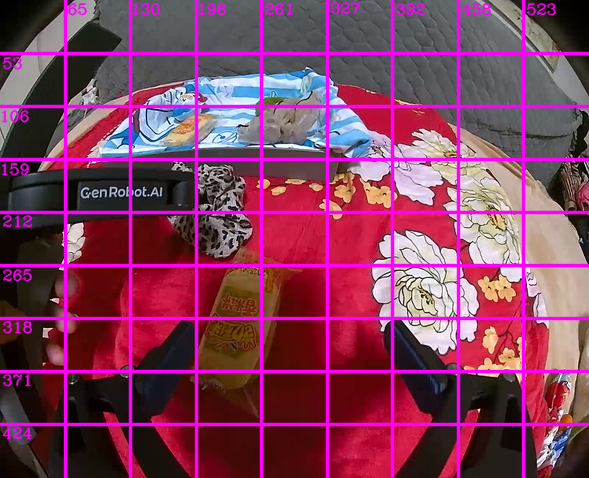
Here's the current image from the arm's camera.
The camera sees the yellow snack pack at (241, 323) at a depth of 4.8 inches.
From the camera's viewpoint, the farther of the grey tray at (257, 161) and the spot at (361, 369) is the grey tray at (257, 161).
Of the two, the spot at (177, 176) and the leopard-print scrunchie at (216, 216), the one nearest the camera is the spot at (177, 176).
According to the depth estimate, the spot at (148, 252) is 6.7 inches from the camera.
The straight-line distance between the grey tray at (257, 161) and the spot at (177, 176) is 5.8 inches.
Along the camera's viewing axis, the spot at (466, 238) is 7.2 inches out.
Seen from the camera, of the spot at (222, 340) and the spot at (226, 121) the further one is the spot at (226, 121).
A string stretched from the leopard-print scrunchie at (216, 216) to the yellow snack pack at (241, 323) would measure 3.3 inches.
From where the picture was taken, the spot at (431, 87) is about 17.2 inches away.
